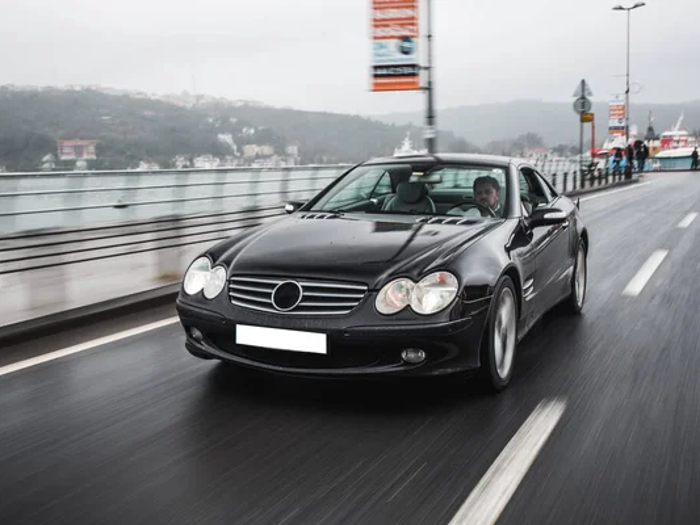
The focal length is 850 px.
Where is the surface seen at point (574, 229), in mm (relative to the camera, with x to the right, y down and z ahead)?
(1907, -285, 7267)

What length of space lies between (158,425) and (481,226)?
2.32 metres

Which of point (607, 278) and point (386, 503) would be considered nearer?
point (386, 503)

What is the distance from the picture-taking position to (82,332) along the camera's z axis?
654cm

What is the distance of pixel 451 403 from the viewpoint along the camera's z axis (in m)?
4.65

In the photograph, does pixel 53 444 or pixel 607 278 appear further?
pixel 607 278

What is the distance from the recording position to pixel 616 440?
4050 millimetres

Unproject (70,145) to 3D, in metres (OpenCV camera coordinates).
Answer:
(-4.81, -2.02, 14.57)

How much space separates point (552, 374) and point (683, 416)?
3.26 feet

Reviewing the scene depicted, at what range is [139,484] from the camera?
3423mm

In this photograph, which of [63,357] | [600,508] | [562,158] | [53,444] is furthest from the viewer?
[562,158]

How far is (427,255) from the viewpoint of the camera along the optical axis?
464 centimetres

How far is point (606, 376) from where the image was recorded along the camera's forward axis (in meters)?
5.31

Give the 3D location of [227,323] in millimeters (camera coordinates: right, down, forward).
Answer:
(-647, 324, 4507)

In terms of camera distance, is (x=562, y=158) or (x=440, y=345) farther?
(x=562, y=158)

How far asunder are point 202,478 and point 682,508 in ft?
6.17

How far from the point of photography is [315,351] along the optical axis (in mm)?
4307

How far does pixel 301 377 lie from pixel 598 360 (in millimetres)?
2321

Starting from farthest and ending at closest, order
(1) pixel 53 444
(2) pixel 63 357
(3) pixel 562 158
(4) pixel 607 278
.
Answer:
(3) pixel 562 158, (4) pixel 607 278, (2) pixel 63 357, (1) pixel 53 444

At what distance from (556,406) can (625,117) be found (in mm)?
65762

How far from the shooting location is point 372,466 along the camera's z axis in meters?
3.66

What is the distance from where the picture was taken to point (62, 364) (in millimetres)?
5539

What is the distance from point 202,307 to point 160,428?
2.50ft
